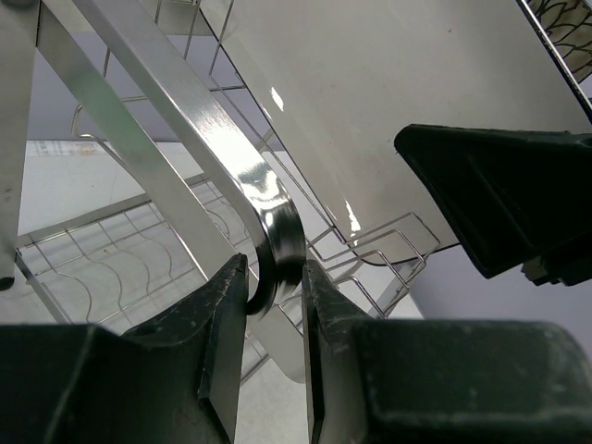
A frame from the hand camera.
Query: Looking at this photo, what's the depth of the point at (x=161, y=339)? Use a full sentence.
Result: The range from the camera to the point at (x=161, y=339) is 7 centimetres.
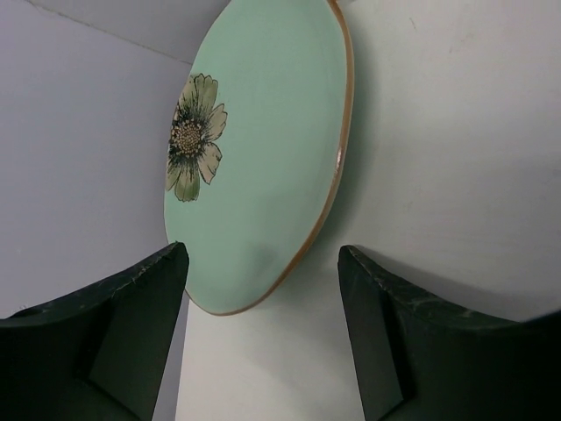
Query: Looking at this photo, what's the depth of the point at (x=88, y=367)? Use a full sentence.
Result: The range from the camera to the point at (x=88, y=367) is 7 centimetres.
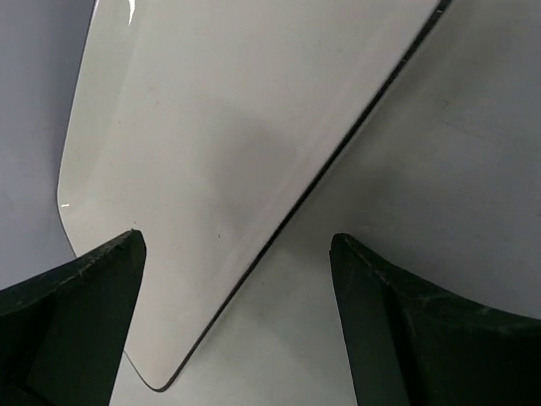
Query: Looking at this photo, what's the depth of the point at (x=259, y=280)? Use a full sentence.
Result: The range from the camera to the point at (x=259, y=280) is 18 centimetres.
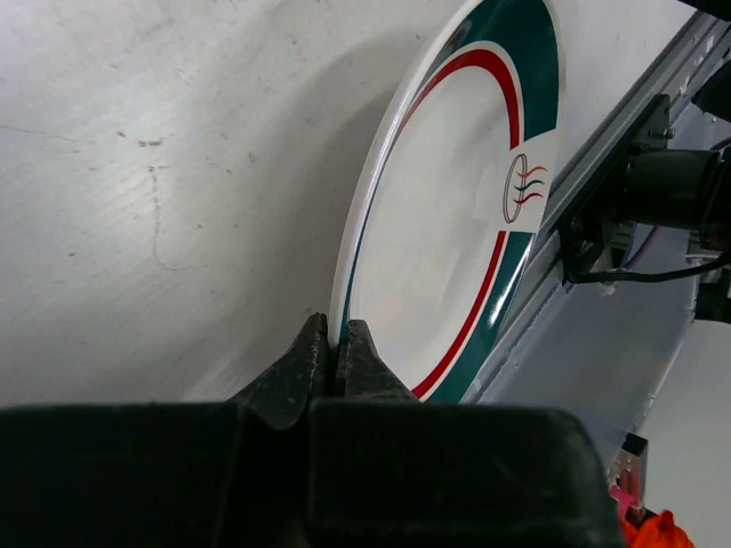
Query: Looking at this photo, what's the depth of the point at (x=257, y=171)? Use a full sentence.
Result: The range from the camera to the point at (x=257, y=171) is 16 centimetres.
